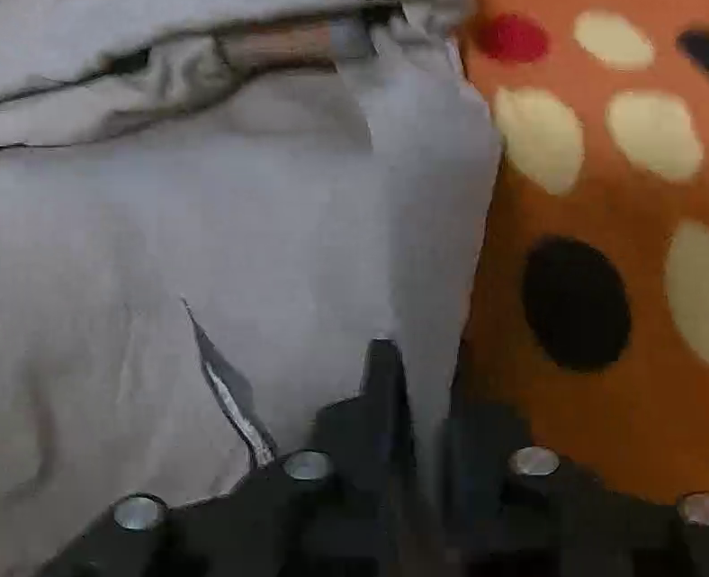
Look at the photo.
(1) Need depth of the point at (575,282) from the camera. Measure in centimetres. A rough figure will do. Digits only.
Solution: 13
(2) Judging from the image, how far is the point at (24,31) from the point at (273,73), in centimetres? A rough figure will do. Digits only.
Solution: 12
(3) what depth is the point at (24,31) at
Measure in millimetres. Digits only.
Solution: 181
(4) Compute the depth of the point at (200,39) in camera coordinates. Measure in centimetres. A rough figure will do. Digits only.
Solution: 16
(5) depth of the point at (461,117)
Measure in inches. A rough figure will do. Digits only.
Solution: 5
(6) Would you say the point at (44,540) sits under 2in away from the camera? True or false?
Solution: False
